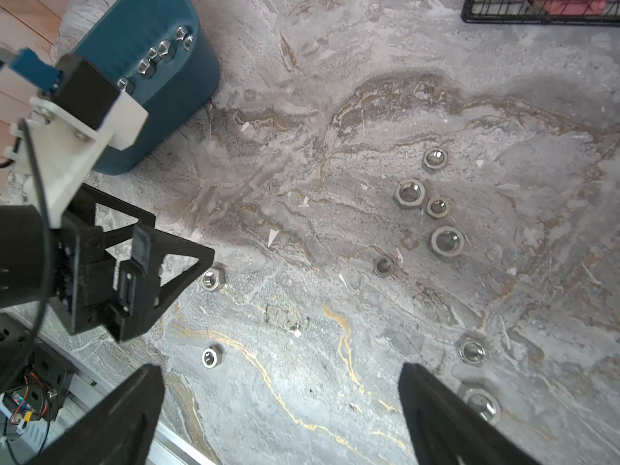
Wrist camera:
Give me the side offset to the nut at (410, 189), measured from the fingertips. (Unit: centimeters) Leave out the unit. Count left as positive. -11.6
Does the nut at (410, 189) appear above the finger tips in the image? yes
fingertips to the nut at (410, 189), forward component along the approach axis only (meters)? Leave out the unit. 0.169
